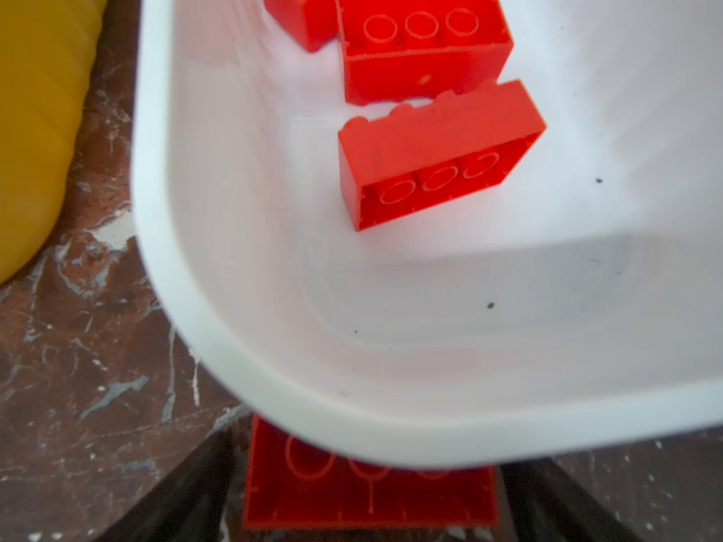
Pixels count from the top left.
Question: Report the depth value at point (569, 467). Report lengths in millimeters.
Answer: 101

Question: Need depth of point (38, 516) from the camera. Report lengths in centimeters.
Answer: 9.2

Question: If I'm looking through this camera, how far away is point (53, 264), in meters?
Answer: 0.113

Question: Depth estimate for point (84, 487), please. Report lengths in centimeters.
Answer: 9.5

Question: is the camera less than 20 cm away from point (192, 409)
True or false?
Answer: True

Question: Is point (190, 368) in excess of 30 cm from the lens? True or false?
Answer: False

